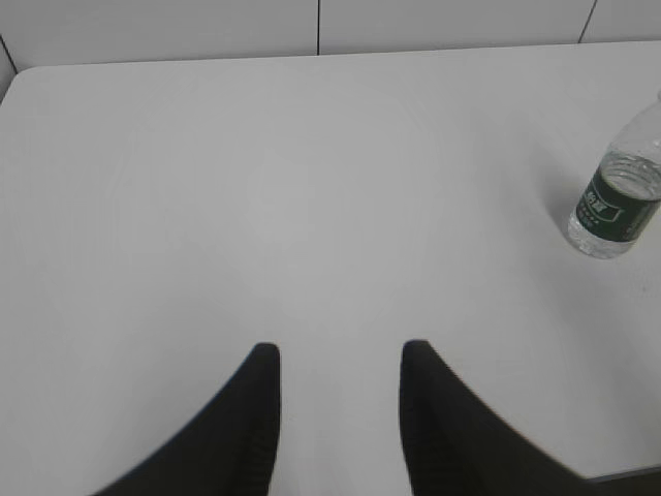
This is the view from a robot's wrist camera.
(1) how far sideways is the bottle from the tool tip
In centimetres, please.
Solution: right 21
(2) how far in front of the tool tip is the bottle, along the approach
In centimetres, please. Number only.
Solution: 27
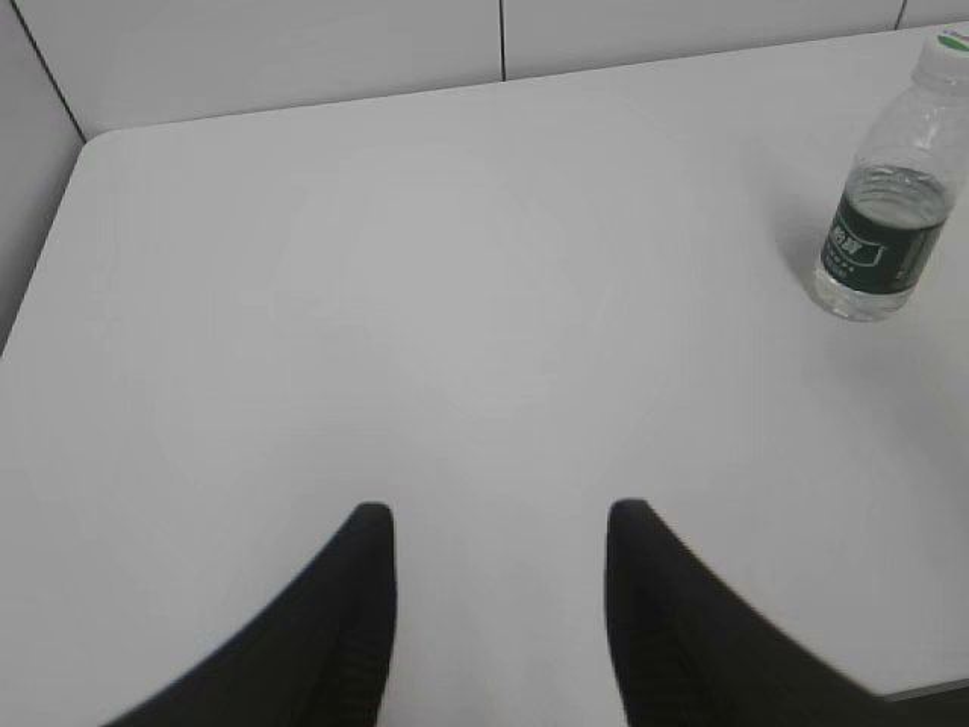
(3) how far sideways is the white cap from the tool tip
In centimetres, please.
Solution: right 22
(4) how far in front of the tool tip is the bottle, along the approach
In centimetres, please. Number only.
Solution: 31
